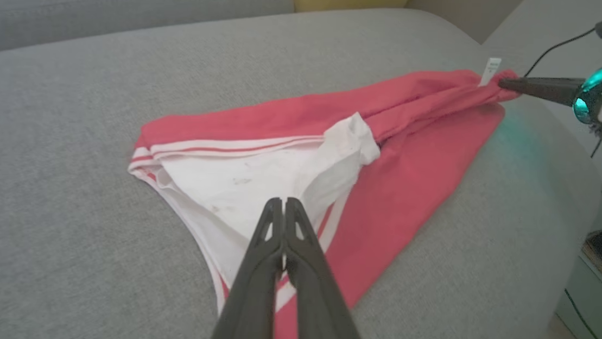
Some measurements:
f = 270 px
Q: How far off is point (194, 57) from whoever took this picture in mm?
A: 263 mm
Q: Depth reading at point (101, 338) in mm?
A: 124 mm
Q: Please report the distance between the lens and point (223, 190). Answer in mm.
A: 166 mm
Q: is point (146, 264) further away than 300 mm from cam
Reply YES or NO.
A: NO
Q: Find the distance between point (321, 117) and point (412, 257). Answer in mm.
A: 139 mm
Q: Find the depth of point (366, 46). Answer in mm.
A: 375 mm
